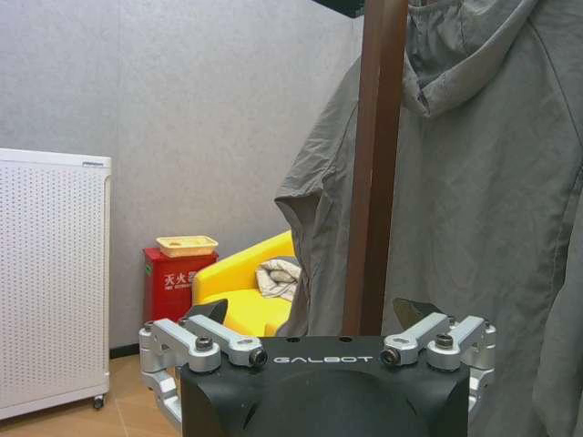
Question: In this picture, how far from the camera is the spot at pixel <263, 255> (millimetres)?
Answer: 1790mm or so.

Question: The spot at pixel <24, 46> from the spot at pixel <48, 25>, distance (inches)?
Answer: My estimate is 4.8in.

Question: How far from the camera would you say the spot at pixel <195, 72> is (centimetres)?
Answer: It's 167.7cm away.

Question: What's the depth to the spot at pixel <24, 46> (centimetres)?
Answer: Roughly 130.8cm from the viewpoint.

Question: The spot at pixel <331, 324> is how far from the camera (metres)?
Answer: It's roughly 0.538m from the lens.

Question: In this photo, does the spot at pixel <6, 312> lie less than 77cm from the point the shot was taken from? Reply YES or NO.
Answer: NO

